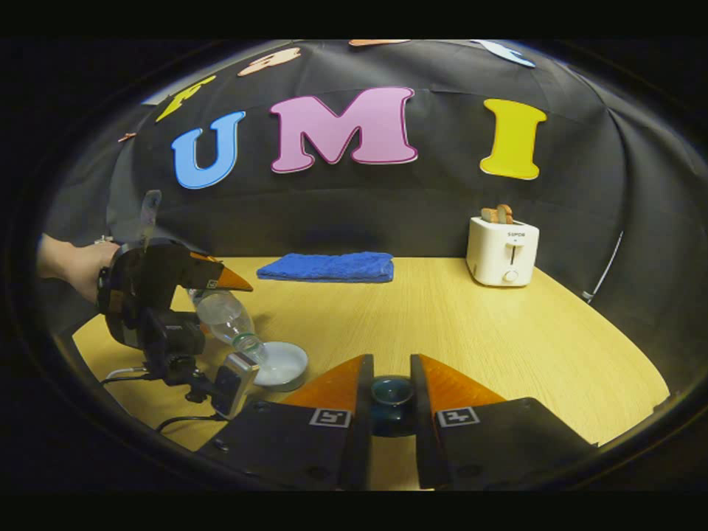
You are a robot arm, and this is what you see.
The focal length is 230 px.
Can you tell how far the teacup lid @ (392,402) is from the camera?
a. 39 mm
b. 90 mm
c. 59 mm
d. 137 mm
b
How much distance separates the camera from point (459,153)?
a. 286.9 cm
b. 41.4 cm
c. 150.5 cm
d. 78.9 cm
b
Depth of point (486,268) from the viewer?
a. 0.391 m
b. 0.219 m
a
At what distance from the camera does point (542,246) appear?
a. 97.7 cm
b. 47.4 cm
b
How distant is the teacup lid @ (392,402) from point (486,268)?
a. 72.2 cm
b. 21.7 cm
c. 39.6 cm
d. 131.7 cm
c
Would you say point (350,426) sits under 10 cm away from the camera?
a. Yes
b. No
a
